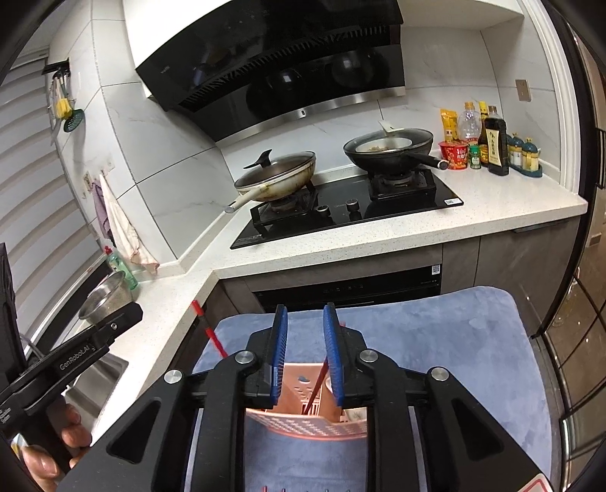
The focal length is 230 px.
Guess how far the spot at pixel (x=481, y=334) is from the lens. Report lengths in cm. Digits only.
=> 30.5
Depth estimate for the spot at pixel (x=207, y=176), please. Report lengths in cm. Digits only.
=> 93.9
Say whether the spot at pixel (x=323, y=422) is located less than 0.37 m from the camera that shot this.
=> Yes
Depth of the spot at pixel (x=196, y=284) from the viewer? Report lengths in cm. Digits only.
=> 65.2
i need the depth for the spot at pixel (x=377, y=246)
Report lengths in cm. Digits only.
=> 55.6
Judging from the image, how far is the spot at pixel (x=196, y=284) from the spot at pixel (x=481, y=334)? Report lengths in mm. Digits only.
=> 725
